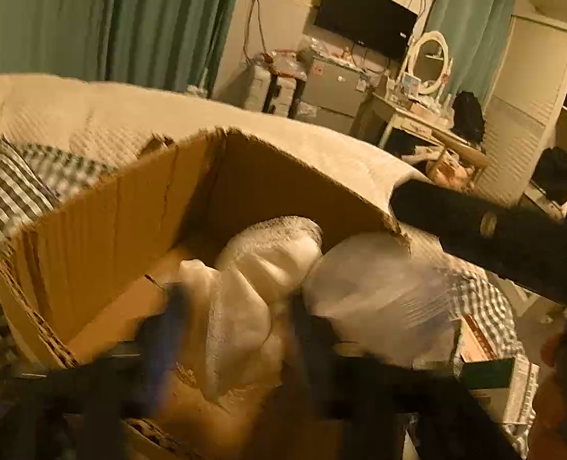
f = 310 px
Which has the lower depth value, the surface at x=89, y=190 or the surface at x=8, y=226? the surface at x=89, y=190
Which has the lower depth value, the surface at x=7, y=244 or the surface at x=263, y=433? the surface at x=7, y=244
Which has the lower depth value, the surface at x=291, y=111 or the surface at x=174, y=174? the surface at x=174, y=174
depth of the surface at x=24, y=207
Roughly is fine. approx. 26 cm
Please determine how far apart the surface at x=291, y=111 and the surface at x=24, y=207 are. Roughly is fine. approx. 180 cm
